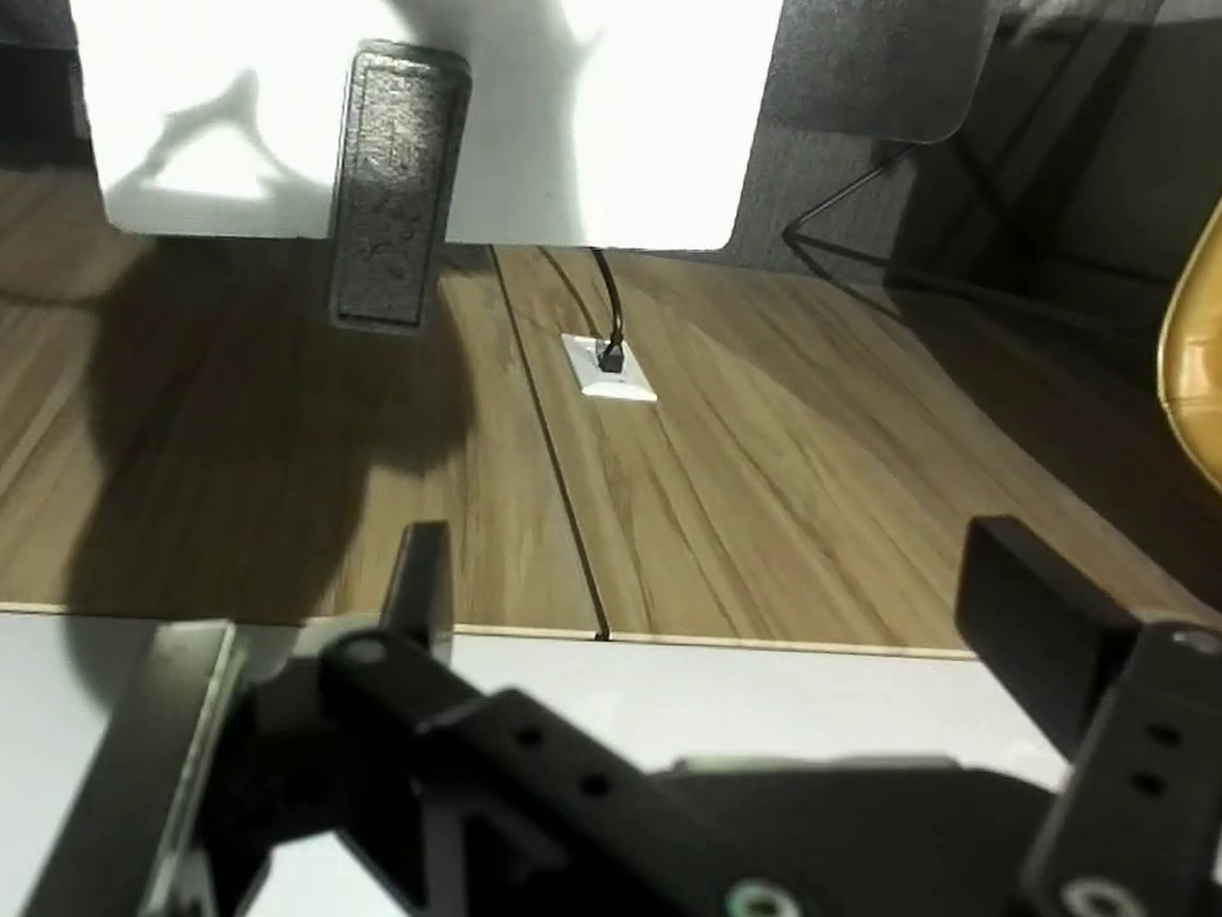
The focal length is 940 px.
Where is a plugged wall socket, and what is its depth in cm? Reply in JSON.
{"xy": [610, 368], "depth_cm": 101.3}
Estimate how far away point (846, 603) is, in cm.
72.2
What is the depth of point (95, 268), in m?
1.068
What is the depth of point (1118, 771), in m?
0.088
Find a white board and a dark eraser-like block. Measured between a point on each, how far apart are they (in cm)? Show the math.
White board: at (666, 162), depth ≈ 44.9 cm
Dark eraser-like block: at (401, 186), depth ≈ 42.0 cm
Difference in the image plane ≈ 12.4 cm
Depth difference = 44.9 - 42.0 = 2.9 cm
Distance = sqrt(difference in the image plane^2 + depth difference^2) = sqrt(12.4^2 + 2.9^2) = 12.7 cm
